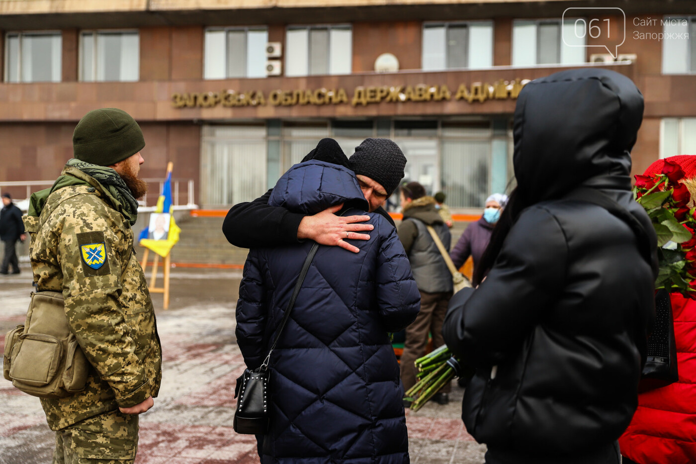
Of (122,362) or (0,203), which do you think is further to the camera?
(0,203)

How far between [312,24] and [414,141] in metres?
6.25

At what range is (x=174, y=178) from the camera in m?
25.6

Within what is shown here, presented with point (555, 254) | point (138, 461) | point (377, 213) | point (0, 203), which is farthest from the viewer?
point (0, 203)

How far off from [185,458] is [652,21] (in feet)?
79.8

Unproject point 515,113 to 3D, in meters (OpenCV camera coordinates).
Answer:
(0.49, -0.35, 1.84)

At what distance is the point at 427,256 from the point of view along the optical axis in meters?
5.74

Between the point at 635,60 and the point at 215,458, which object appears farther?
the point at 635,60

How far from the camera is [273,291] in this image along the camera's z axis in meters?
2.55

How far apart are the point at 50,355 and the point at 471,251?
4.68 meters

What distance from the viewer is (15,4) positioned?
25.3 metres

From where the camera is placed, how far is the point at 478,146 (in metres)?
24.1

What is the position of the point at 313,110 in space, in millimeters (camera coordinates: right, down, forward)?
(-1306, -4652, 23953)

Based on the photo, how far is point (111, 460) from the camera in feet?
8.23

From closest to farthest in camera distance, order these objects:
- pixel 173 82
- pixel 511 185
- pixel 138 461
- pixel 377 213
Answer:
1. pixel 511 185
2. pixel 377 213
3. pixel 138 461
4. pixel 173 82

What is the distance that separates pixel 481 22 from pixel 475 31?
16.2 inches

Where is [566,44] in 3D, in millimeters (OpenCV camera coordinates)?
(8210, -7061, 23469)

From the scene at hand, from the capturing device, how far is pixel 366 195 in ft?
10.1

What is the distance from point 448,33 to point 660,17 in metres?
7.75

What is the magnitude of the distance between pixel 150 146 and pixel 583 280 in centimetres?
2555

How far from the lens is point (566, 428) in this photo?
67.2 inches

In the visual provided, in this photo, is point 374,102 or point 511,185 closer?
point 511,185

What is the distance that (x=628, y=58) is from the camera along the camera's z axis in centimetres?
2250
